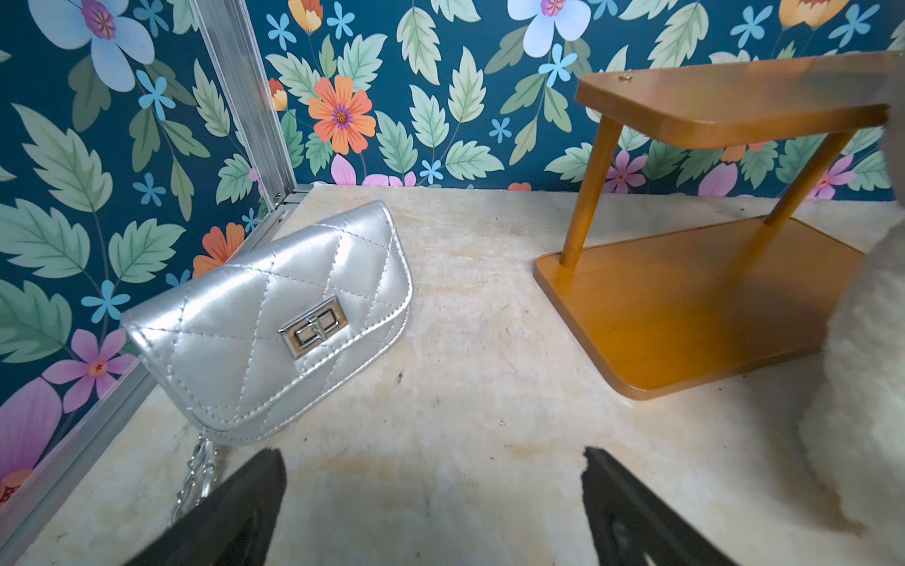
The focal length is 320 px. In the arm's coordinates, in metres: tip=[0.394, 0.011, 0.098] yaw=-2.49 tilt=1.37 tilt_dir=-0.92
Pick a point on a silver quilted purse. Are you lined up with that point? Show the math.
Silver quilted purse: pixel (274, 319)
Where the gripper would land, going straight down: (441, 550)
Offset right in the image: about -0.085 m
Offset up in the image: about 0.073 m
Image right, in the arm's axes = (cos(yaw), sin(yaw)) = (cos(-2.49), sin(-2.49)) = (-0.795, -0.606)
Image up, in the arm's axes = (-sin(yaw), cos(yaw)) = (0.606, -0.795)
Move = offset right * image right + offset up * image up = -0.085 * (-0.795, -0.606) + 0.073 * (0.606, -0.795) = (0.112, -0.007) m
New position = tip + move = (0.394, 0.011) + (0.112, -0.007) = (0.506, 0.004) m
Distance to move = sqrt(0.112^2 + (-0.007)^2) = 0.112 m
Lined up (within 0.02 m)? 0.112 >= 0.02, so no
